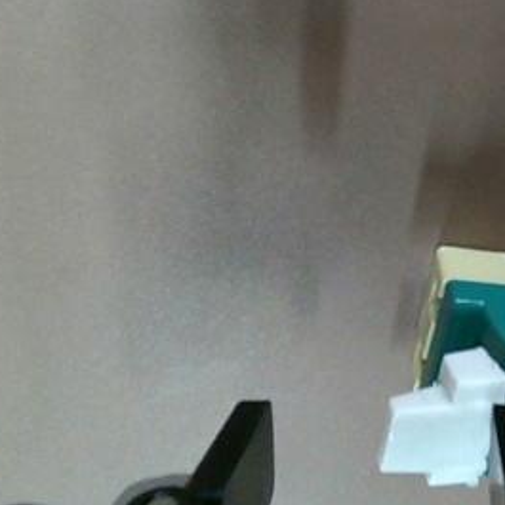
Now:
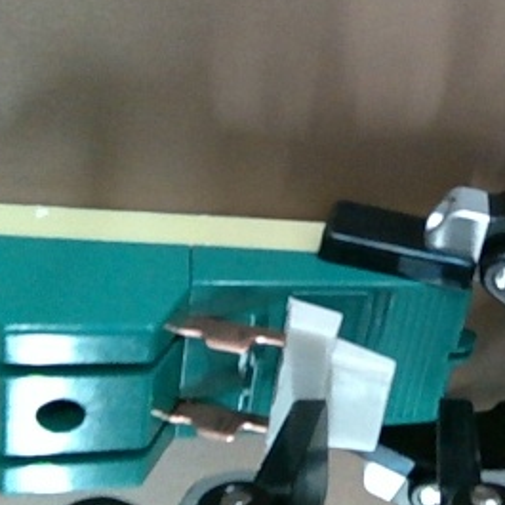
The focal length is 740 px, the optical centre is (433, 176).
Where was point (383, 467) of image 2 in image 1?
out of view
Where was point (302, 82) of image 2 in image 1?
out of view
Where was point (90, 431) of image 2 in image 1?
out of view
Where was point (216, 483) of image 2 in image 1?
on the gripper
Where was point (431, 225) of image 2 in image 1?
out of view
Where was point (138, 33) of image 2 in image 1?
out of view
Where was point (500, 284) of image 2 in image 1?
out of view
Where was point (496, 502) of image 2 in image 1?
on the gripper
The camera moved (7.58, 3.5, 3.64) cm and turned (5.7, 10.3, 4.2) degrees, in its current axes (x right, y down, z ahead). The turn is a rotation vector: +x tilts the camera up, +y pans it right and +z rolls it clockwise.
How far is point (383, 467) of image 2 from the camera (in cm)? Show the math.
Same point in image 1: out of view, so can't triangulate
Depth ≈ 20.1 cm
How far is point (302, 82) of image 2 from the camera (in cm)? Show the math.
Same point in image 1: out of view, so can't triangulate
Depth ≈ 17.8 cm
